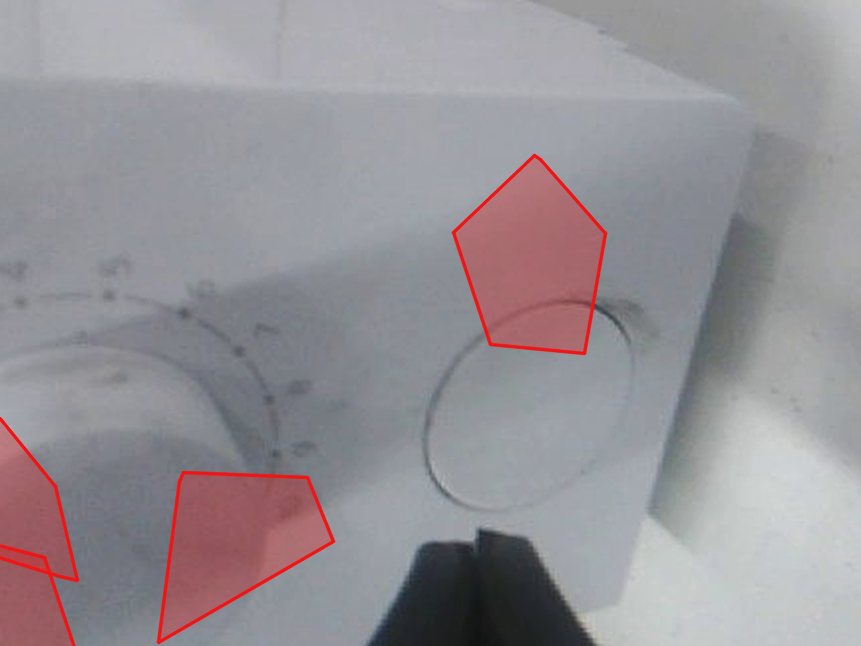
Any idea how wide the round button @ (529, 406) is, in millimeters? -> Roughly 37 mm.
